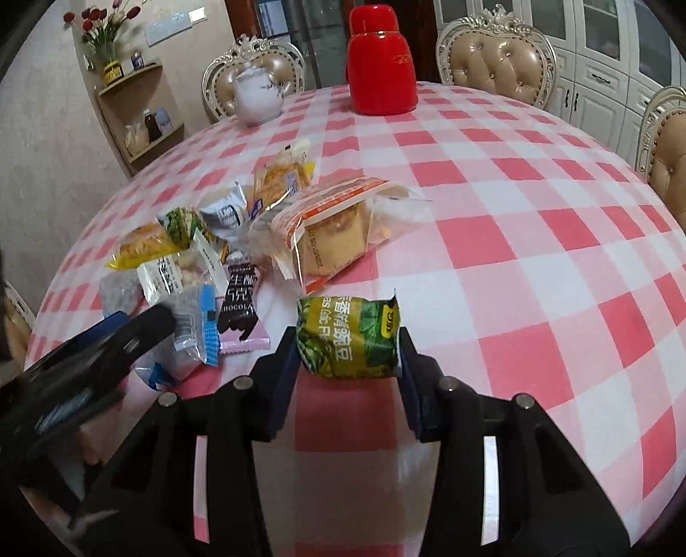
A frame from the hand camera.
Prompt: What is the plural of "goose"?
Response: geese

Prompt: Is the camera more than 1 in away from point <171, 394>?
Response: yes

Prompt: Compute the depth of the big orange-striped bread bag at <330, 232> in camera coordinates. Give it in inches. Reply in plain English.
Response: About 6.4 in.

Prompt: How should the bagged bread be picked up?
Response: Grip it gently so the soft bread inside isn't crushed.

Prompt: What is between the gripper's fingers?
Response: a small green snack packet

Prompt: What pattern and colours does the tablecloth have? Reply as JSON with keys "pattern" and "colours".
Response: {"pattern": "checked", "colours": ["pink", "white"]}

